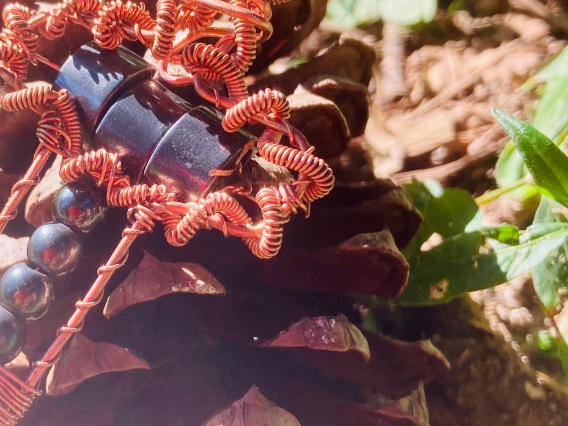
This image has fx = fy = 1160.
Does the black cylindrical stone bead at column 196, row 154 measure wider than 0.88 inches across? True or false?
false

